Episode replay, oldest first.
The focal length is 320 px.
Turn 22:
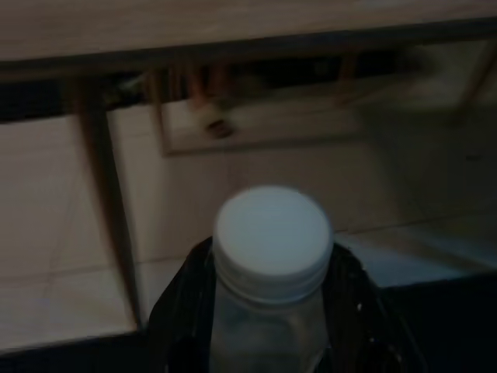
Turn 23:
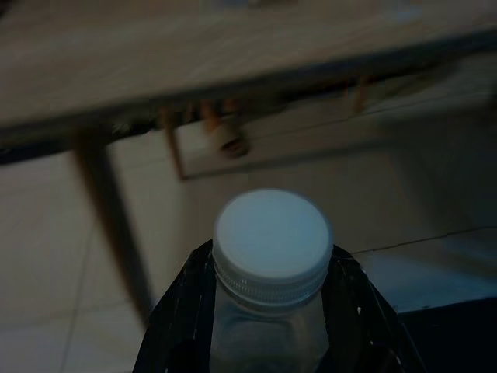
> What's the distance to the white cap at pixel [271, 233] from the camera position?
8.0 centimeters.
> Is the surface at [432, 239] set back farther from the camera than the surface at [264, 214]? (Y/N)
Y.
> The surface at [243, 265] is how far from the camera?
7.4 centimeters.
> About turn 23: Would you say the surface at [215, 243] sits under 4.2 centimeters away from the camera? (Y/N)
N.
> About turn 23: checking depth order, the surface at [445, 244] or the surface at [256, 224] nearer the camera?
The surface at [256, 224].
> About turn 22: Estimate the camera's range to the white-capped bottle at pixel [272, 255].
7.5 centimeters.
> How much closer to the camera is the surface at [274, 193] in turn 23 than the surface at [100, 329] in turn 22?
73.9 centimeters.
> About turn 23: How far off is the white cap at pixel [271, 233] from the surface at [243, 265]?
1.2 centimeters.
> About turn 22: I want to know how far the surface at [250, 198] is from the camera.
8.8 centimeters.
